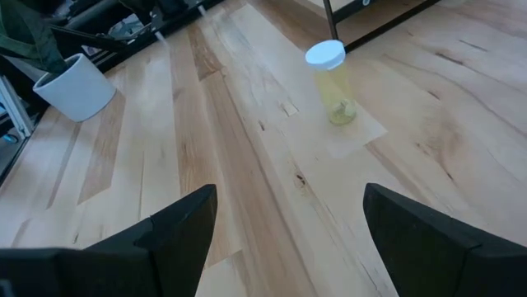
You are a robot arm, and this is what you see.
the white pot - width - 3.6 inches
